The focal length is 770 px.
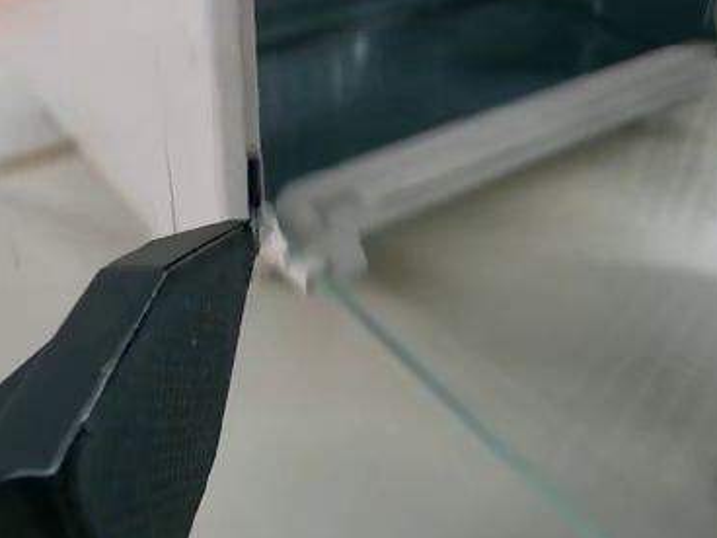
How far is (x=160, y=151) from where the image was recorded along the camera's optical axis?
0.231 metres

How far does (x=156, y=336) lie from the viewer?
0.074 metres

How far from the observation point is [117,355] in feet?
0.224

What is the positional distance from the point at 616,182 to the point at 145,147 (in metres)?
0.190

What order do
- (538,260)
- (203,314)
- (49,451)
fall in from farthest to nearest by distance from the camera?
(538,260) > (203,314) > (49,451)

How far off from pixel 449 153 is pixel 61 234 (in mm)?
144

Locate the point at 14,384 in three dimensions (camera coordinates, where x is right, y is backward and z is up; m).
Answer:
(-0.028, -0.068, -0.009)

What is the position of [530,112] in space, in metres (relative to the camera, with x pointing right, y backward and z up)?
(0.065, -0.283, 0.060)

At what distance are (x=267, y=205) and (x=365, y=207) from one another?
0.030 m

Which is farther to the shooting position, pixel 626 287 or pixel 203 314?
pixel 626 287

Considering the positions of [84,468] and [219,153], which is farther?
[219,153]

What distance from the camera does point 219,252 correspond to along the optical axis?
9.1cm

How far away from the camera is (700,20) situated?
0.355m

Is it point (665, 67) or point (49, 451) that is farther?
point (665, 67)

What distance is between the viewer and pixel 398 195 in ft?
0.791

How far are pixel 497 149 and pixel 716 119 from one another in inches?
6.23

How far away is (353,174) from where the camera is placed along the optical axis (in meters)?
0.236

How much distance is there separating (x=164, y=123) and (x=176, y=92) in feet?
0.054

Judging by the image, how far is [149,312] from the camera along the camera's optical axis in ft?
0.240

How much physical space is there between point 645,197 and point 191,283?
26.7 cm

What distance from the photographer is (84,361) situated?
6.8 cm

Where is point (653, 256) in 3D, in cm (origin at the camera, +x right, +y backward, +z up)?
(11.3, -28.3, 0.4)

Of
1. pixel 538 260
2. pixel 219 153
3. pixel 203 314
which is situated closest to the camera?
pixel 203 314
